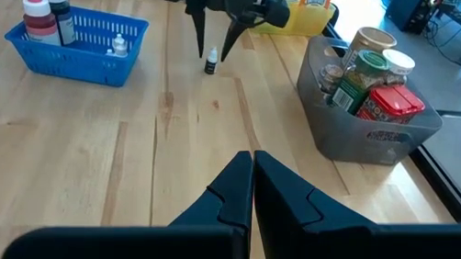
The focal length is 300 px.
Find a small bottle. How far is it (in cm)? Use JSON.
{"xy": [39, 16], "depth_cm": 35.8}
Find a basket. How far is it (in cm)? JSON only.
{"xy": [79, 61], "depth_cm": 38.3}
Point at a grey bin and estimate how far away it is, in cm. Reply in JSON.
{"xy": [346, 135], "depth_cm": 36.2}
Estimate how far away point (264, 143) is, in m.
0.395
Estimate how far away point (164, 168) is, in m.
0.337
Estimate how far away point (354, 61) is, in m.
0.417
